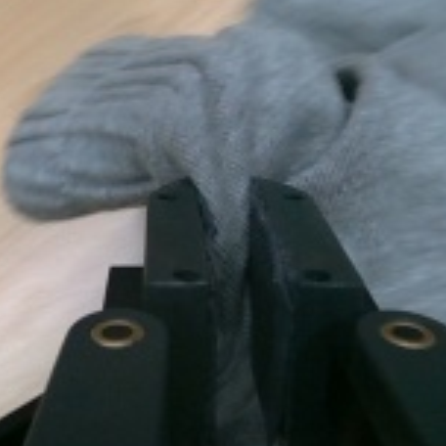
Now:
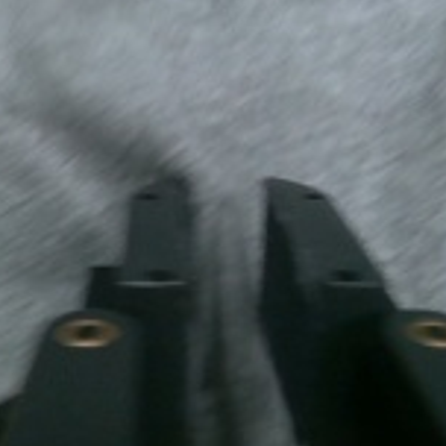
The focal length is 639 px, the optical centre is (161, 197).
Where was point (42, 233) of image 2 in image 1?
out of view
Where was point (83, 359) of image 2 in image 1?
on the gripper
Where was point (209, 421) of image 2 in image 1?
moved
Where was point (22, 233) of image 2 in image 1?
out of view
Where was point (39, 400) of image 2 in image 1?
on the gripper
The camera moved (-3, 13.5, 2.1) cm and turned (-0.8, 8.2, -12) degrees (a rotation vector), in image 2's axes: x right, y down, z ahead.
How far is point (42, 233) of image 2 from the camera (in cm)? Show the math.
Match in image 1: out of view, so can't triangulate
Estimated depth ≈ 10.1 cm
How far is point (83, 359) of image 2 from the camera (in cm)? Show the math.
Match in image 1: it moves with the camera, so can't triangulate
Estimated depth ≈ 6.5 cm
